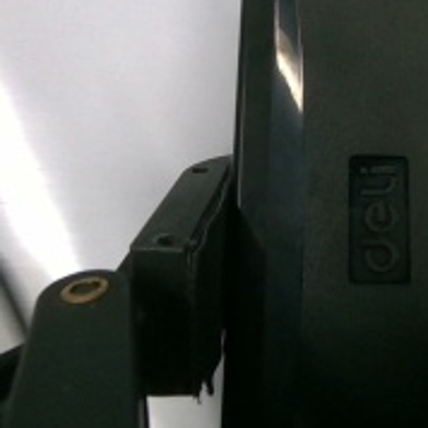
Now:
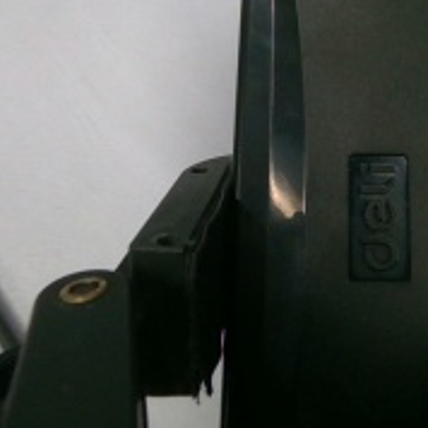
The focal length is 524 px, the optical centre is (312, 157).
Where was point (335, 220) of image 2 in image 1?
moved
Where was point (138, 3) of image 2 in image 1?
out of view
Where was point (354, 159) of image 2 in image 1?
moved
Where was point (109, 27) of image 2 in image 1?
out of view
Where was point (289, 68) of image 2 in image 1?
moved
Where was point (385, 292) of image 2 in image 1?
moved
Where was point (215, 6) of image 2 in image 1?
out of view
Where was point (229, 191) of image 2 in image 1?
on the gripper
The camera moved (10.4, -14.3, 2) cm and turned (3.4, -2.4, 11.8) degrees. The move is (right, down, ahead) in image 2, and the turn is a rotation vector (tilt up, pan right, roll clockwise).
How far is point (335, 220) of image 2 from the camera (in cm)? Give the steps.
Same point in image 1: it moved, so can't triangulate
Depth ≈ 7.7 cm
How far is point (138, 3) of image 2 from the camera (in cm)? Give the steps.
Same point in image 1: out of view, so can't triangulate
Depth ≈ 15.5 cm
